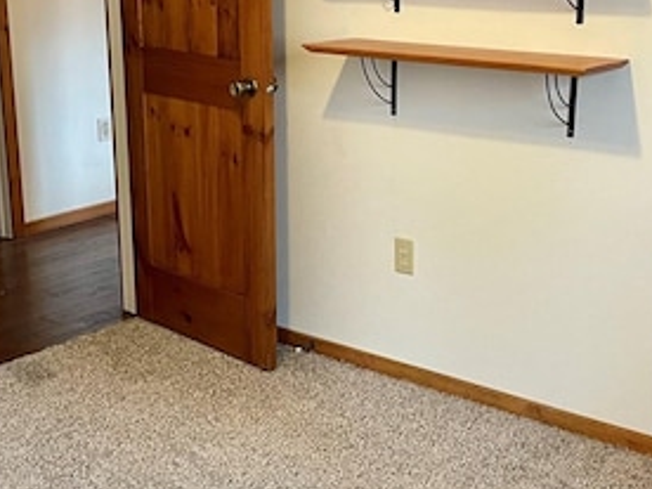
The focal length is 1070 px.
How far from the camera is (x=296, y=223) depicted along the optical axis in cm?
351

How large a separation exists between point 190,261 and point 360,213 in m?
0.64

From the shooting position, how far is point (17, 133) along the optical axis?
4865 mm

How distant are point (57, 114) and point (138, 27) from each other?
159cm

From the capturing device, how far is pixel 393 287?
3.30 meters

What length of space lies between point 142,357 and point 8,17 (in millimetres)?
1966

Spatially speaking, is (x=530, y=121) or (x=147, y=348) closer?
(x=530, y=121)

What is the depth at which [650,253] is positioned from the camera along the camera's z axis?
2.72 metres

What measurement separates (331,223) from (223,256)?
1.20 feet

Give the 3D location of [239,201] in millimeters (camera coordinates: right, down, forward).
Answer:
(-265, -134, 3328)

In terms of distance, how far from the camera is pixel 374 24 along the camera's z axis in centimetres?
310

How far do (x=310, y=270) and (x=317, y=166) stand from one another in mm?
356

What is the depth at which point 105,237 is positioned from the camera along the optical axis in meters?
4.96

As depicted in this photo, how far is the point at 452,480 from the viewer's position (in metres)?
2.76

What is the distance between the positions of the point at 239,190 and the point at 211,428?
73 centimetres

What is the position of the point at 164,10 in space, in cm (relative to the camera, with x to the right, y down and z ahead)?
(-52, -75, 341)

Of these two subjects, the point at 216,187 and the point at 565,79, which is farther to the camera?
the point at 216,187

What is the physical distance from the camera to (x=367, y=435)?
9.84ft

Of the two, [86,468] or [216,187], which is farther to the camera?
[216,187]

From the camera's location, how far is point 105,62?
512cm

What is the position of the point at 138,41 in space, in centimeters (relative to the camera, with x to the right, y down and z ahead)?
(-62, -68, 356)
